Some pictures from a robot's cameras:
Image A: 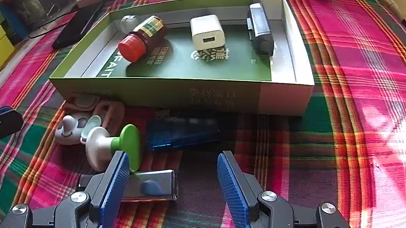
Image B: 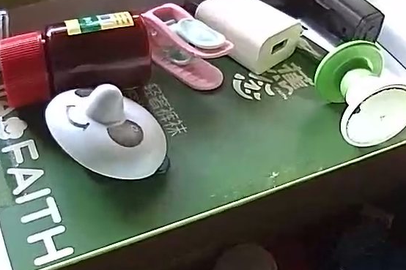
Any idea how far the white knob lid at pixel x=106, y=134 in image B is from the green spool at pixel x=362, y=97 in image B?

92 mm.

